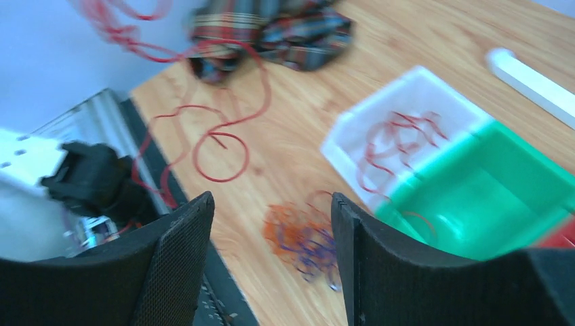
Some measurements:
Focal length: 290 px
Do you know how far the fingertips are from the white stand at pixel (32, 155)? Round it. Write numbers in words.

thirty-four centimetres

